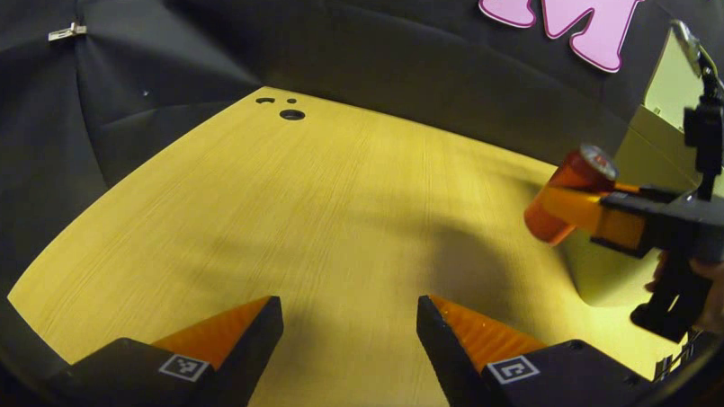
Of the yellow wooden desktop near (275,239) and the black cloth wall near (329,41), the camera is farther from the black cloth wall.
The depth gap between pixel (375,390) and the farther pixel (221,75) is 13.8 inches.
Seen from the camera, pixel (524,33) lies at a depth of 15.9 inches.
Between pixel (552,137) and pixel (149,53), the one that lies farther from the camera is pixel (552,137).
Judging by eye, pixel (165,191) is 13.2 inches from the camera.
As the crow flies, the yellow wooden desktop near (275,239) to the black cloth wall near (329,41) is 18.2 inches.
